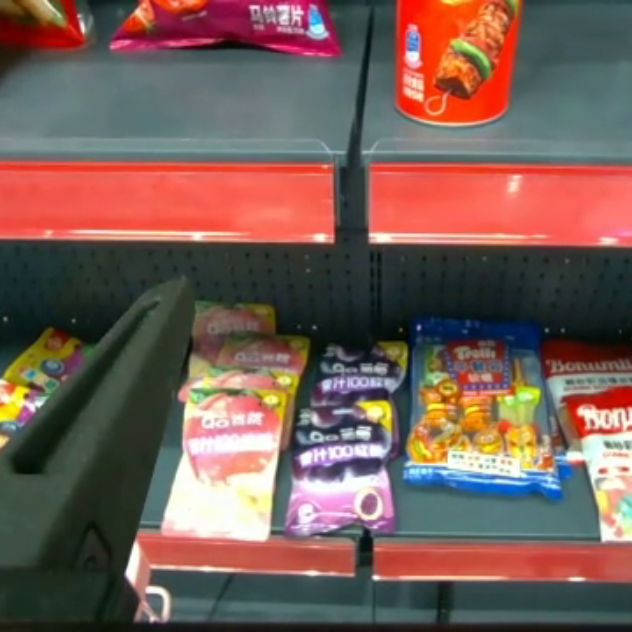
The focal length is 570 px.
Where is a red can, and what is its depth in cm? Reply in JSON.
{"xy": [457, 34], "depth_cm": 28.3}
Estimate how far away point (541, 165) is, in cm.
27.5
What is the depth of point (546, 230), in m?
0.28
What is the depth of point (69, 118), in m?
0.33
